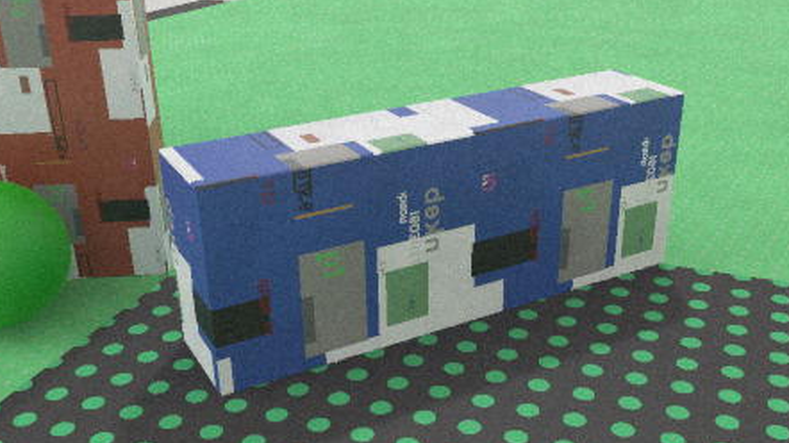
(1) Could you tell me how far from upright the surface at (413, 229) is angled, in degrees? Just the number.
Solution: 0
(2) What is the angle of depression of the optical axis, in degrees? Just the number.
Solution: 24
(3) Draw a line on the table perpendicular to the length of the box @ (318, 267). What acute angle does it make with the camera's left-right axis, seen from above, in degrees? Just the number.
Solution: 62
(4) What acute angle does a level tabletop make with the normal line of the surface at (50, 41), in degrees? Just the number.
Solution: 0
